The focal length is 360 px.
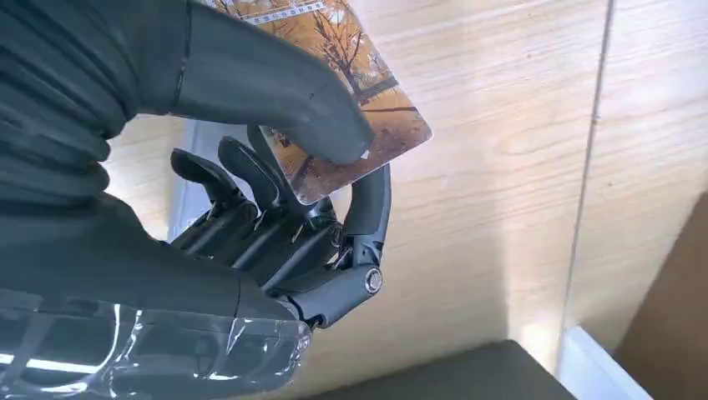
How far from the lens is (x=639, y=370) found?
0.390 m

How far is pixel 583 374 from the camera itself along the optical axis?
354 mm

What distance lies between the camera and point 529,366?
0.304 metres

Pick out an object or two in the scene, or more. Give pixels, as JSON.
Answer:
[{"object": "card", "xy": [356, 91]}]
